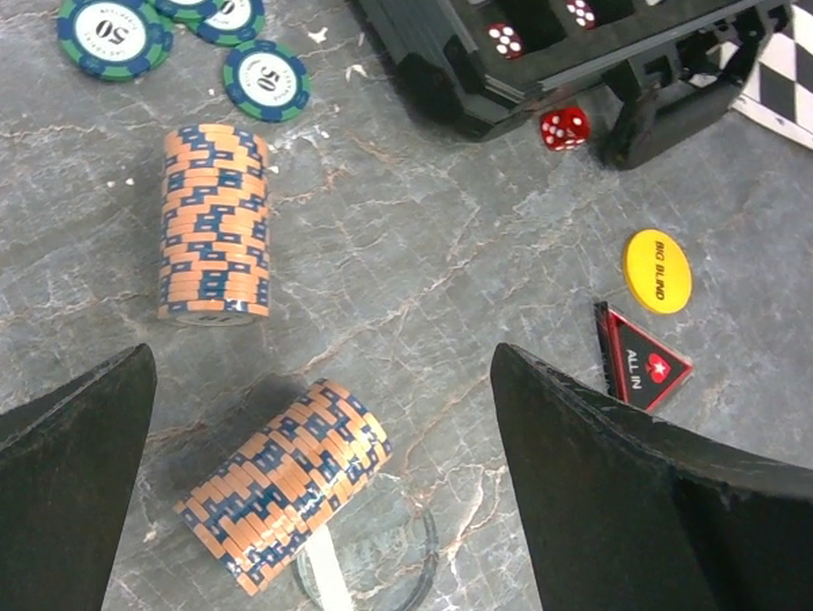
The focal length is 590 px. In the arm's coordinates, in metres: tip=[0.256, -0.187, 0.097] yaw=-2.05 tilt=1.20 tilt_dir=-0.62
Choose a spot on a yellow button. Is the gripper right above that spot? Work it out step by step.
Yellow button: pixel (657, 269)
Where the gripper would land: (246, 397)
Gap right in the image ≈ 0.226 m
Gap up in the image ≈ 0.076 m
Image right, in the arm's axes = (cos(yaw), sin(yaw)) = (cos(-2.05), sin(-2.05)) = (-0.461, -0.887)
Image up, in the arm's axes = (-sin(yaw), cos(yaw)) = (0.887, -0.461)
Move = gap right × image right + gap up × image up = 0.226 × (-0.461, -0.887) + 0.076 × (0.887, -0.461) = (-0.037, -0.235) m
Target = tip + move = (0.256, -0.187) + (-0.037, -0.235) = (0.219, -0.422) m
Length of the move = √((-0.037)² + (-0.235)²) = 0.238 m
Lined up (within 0.02 m)? 0.238 ≥ 0.02, so no
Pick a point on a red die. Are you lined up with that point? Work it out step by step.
Red die: pixel (566, 130)
Where the gripper would land: (246, 397)
Gap right in the image ≈ 0.162 m
Gap up in the image ≈ 0.143 m
Image right, in the arm's axes = (cos(yaw), sin(yaw)) = (cos(-2.05), sin(-2.05)) = (-0.461, -0.887)
Image up, in the arm's axes = (-sin(yaw), cos(yaw)) = (0.887, -0.461)
Move = gap right × image right + gap up × image up = 0.162 × (-0.461, -0.887) + 0.143 × (0.887, -0.461) = (0.052, -0.210) m
Target = tip + move = (0.256, -0.187) + (0.052, -0.210) = (0.308, -0.397) m
Length of the move = √(0.052² + (-0.210)²) = 0.216 m
Lined up (within 0.02 m)? 0.216 ≥ 0.02, so no
